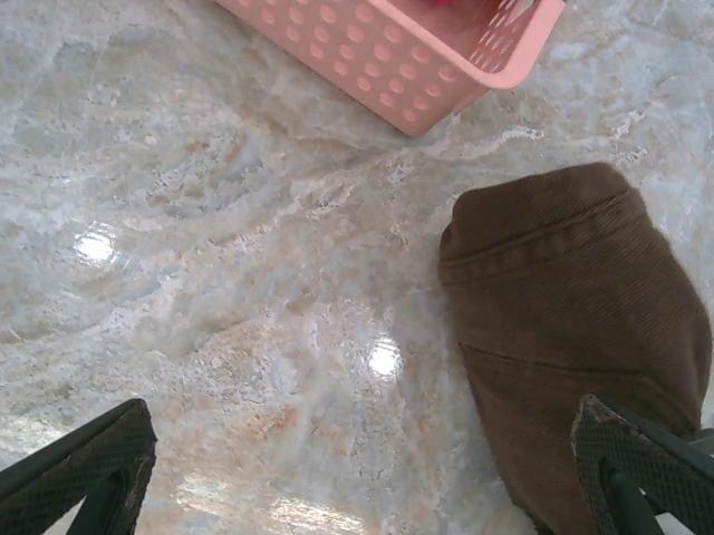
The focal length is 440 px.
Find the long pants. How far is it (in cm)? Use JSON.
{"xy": [569, 336], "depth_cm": 18.1}
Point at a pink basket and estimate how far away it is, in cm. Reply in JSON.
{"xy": [391, 57], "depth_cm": 20.3}
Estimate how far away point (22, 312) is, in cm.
20.0
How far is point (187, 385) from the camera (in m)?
0.216
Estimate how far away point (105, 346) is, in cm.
20.8
